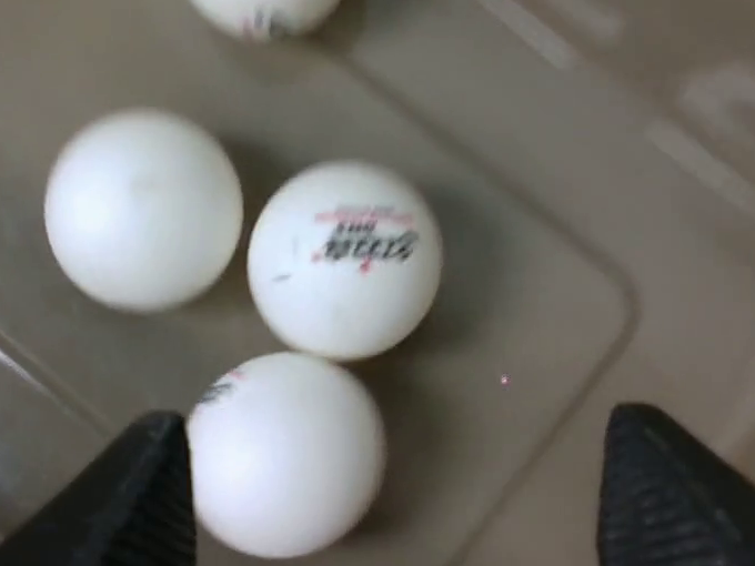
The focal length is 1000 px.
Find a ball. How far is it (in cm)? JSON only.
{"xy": [142, 189], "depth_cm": 19.3}
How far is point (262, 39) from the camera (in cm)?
21.0
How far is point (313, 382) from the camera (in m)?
0.191
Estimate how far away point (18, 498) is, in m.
0.220
